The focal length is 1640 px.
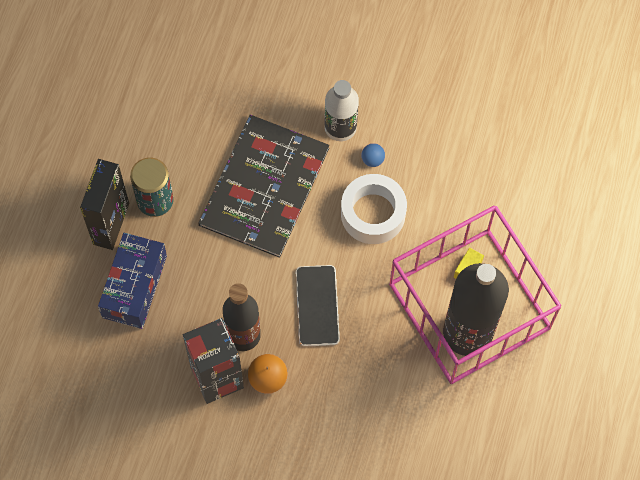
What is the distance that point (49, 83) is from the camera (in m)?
3.012

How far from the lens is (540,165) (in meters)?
2.962

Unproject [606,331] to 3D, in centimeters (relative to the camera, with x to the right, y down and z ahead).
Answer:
(49.9, 15.9, 285.3)

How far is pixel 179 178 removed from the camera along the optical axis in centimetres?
294.8

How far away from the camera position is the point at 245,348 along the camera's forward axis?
9.255ft

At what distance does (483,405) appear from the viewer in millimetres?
2805

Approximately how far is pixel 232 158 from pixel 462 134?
0.421 meters

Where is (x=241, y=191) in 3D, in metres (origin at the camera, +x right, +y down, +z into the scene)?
(-0.140, -0.087, 2.924)

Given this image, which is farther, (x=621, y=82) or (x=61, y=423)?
(x=621, y=82)

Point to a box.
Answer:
(132, 280)

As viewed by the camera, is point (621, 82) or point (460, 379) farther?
point (621, 82)

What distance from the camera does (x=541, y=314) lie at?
2733 millimetres

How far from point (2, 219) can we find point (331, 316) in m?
0.614

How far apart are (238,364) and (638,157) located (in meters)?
0.848

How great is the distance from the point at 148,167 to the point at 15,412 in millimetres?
477

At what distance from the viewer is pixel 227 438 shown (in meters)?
2.781

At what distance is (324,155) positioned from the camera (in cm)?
295.0

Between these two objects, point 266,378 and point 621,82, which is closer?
point 266,378
